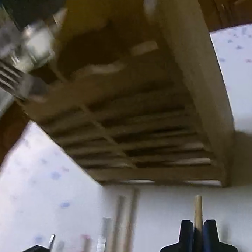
(1) camera distance: the spot at [162, 107] less than the spot at [23, 33]?
1. Yes 2. No
Solution: 1.
(2) Tell me the distance from the viewpoint to the spot at [190, 211].
1. 32 centimetres 2. 15 centimetres
Solution: 2.
(3) Does the camera see the spot at [160, 213] from a shorter distance than the spot at [20, 151]?
1. No 2. Yes
Solution: 2.
(4) Please tell me the depth of the spot at [16, 117] as seen from the camera.
1. 194 centimetres 2. 115 centimetres
Solution: 2.
(5) How far does the spot at [61, 26] lie from the point of view of this shot?
1. 8 centimetres 2. 5 centimetres 3. 19 centimetres 4. 12 centimetres
Solution: 3.
(6) what is distance between the spot at [61, 26] and the spot at [162, 107]
1. 8 centimetres 2. 13 centimetres
Solution: 2.
